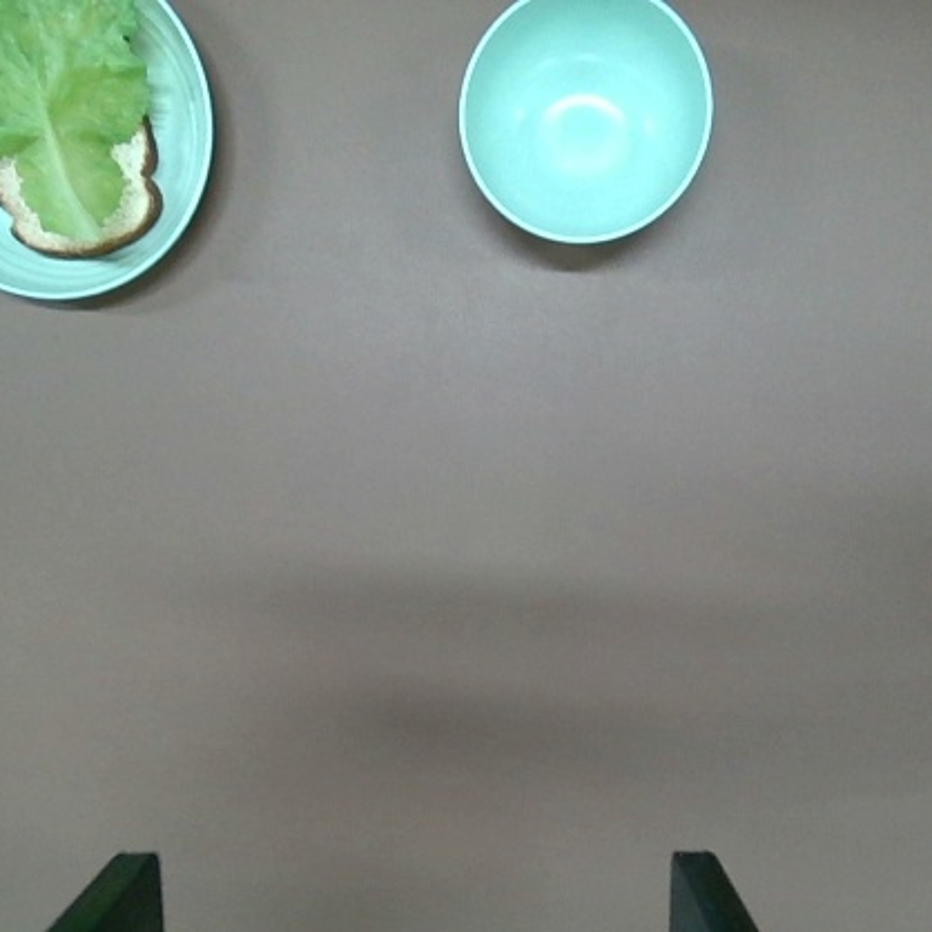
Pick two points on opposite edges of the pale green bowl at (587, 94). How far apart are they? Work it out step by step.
Physical span ≈ 13.5 cm
Edges: (460, 121), (710, 121)
Apparent span = 710 - 460 = 250 px
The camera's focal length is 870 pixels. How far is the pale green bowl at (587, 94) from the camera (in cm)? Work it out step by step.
Depth = focal length * physical span / apparent span = 870 * 13.5 / 250 = 47.0 cm
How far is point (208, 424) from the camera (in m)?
0.548
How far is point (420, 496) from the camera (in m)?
0.549
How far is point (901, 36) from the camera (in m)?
0.494
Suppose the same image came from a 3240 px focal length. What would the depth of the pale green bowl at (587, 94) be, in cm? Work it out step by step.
Depth = focal length * physical span / apparent span = 3240 * 13.5 / 250 = 175.0 cm
